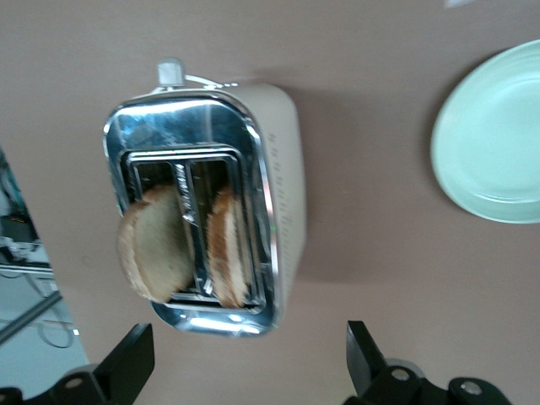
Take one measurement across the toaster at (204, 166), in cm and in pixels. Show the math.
Physical size: about 32.0 cm
Edge pixels: (195, 76), (221, 334)
Apparent size = sqrt((221 - 195)^2 + (334 - 76)^2) = 259 px
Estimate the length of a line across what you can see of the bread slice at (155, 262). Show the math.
Physical size: about 9.8 cm
Edge pixels: (142, 200), (164, 301)
Apparent size = sqrt((164 - 142)^2 + (301 - 200)^2) = 103 px
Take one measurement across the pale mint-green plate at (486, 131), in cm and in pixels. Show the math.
Physical size: about 17.6 cm
Edge pixels: (485, 62), (485, 218)
Apparent size = 218 - 62 = 156 px
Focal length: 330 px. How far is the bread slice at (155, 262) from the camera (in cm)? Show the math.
Distance from the camera = focal length * physical size / apparent size = 330 * 9.8 / 103 = 31.4 cm
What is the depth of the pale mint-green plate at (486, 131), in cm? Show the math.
Distance from the camera = focal length * physical size / apparent size = 330 * 17.6 / 156 = 37.2 cm
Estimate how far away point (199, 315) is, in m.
0.338
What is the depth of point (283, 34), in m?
0.386
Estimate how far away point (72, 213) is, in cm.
56.1
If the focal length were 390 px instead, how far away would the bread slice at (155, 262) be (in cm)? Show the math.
Distance from the camera = focal length * physical size / apparent size = 390 * 9.8 / 103 = 37.1 cm
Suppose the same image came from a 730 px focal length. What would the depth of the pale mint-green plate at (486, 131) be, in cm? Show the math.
Distance from the camera = focal length * physical size / apparent size = 730 * 17.6 / 156 = 82.4 cm
